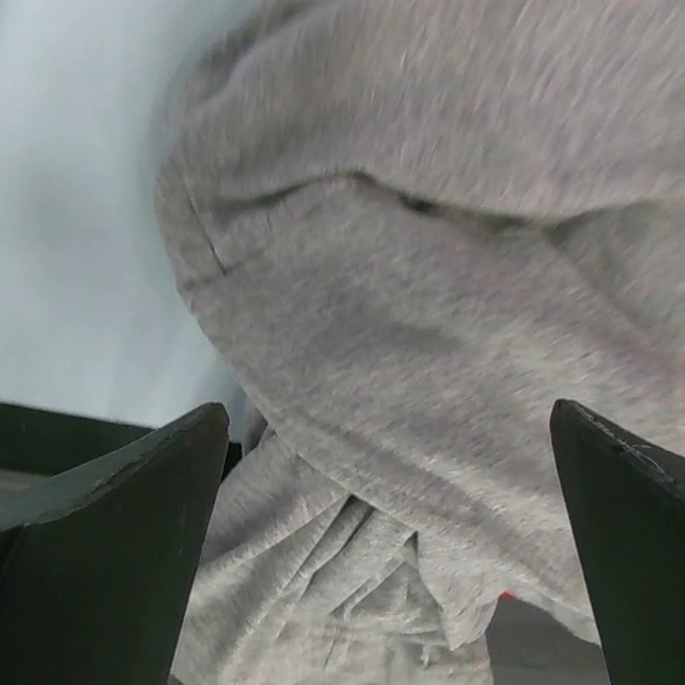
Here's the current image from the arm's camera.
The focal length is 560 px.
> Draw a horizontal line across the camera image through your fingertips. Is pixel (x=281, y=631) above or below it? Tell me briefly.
Pixel (x=281, y=631) appears below the fingertips in the camera image.
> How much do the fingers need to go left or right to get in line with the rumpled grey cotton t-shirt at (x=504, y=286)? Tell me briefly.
For the rumpled grey cotton t-shirt at (x=504, y=286): 4.1 cm right.
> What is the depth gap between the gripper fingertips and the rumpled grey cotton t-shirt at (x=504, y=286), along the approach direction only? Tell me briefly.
Looks like 5.9 cm.
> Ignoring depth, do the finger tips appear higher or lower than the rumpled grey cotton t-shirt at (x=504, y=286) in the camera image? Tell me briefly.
The finger tips are lower in the camera image.
